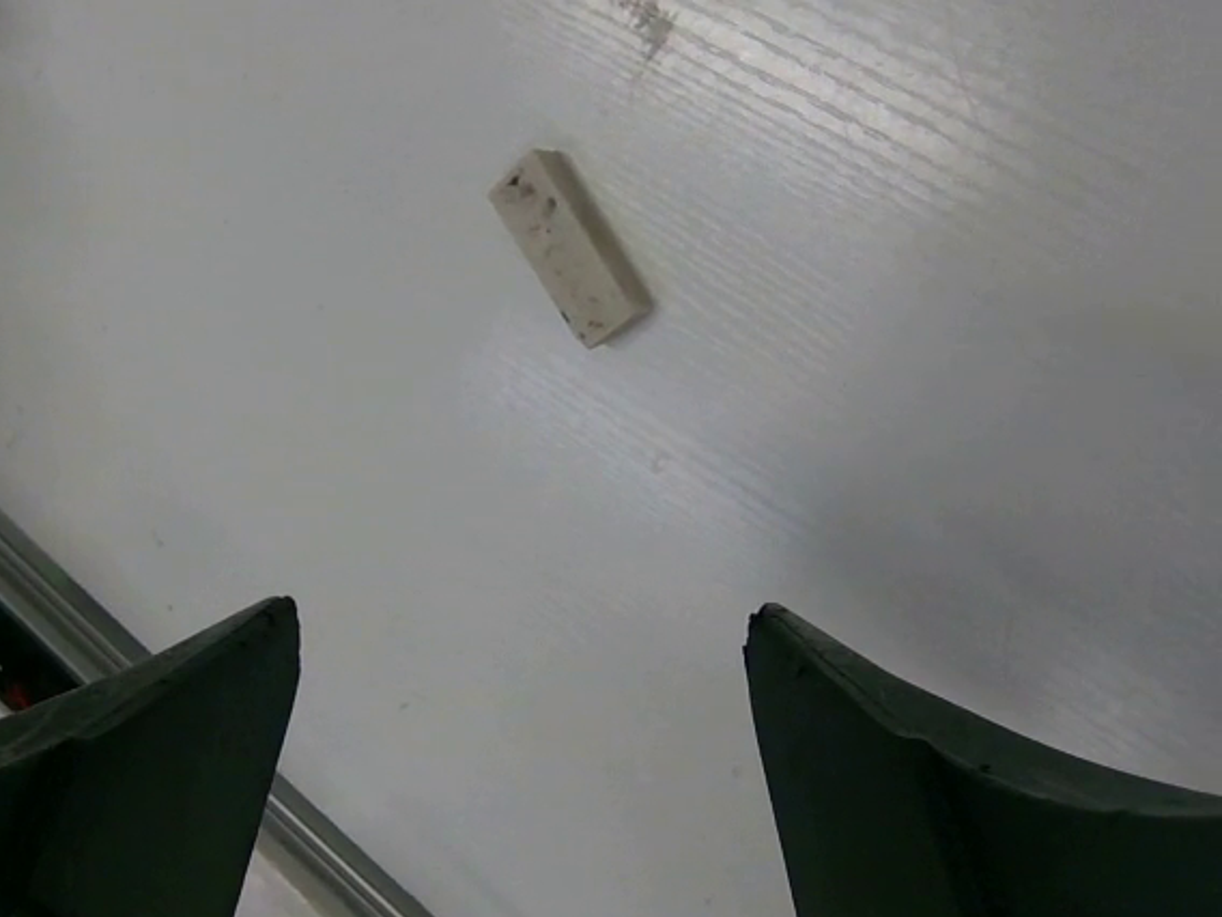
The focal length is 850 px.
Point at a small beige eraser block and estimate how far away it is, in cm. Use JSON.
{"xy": [541, 199], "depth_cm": 23.5}
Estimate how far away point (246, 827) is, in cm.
12.5
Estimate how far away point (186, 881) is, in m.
0.105
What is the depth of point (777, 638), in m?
0.127
